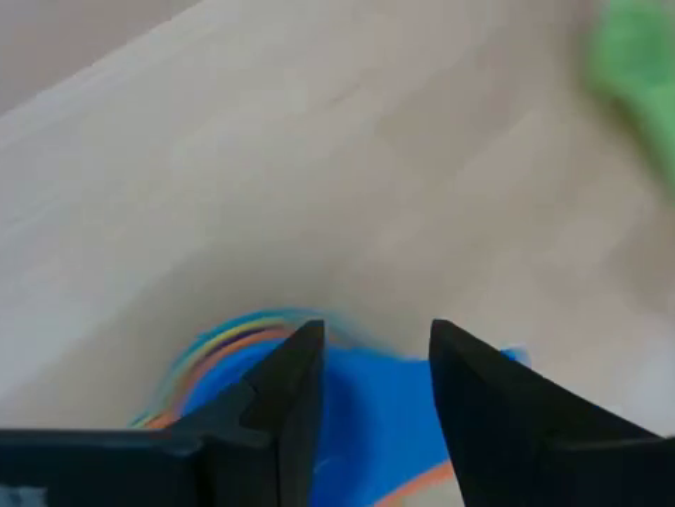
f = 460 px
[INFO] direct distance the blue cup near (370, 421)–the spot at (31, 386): 14 cm.
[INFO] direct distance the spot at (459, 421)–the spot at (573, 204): 22 cm.
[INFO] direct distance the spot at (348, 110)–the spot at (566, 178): 14 cm.
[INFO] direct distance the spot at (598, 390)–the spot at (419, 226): 14 cm.
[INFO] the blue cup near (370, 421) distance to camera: 15 cm.
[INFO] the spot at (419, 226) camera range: 24 cm.
